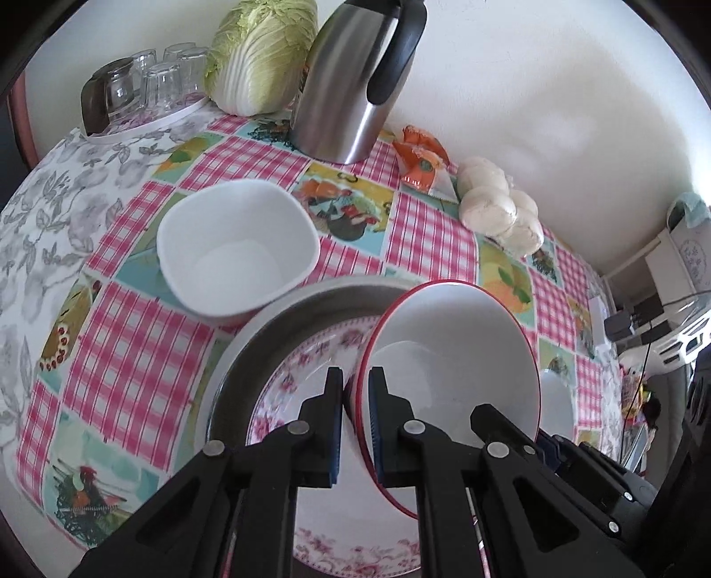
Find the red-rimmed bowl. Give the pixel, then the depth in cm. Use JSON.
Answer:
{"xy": [462, 351], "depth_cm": 15.6}

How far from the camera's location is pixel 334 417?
8.6cm

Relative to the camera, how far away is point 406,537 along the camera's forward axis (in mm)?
136

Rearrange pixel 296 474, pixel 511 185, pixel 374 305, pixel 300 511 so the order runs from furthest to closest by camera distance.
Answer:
pixel 511 185 > pixel 374 305 > pixel 300 511 > pixel 296 474

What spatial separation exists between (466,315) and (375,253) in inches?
6.12

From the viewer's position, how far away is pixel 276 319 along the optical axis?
0.521 ft

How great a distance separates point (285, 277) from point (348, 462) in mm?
152

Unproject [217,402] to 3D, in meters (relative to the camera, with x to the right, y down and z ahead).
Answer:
(-0.074, 0.052, 0.127)

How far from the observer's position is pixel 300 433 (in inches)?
2.97

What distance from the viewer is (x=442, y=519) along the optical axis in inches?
1.72

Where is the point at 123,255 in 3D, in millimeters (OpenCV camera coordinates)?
(-221, -48, 188)

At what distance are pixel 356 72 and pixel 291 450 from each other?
330 millimetres

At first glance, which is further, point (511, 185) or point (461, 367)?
point (511, 185)

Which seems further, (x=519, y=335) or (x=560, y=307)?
(x=560, y=307)

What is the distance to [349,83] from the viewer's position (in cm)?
22.9

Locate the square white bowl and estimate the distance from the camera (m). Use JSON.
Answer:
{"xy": [236, 249], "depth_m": 0.227}

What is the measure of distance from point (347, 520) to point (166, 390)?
0.526ft

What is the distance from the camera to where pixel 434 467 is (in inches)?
2.40

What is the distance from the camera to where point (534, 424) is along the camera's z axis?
0.374 ft
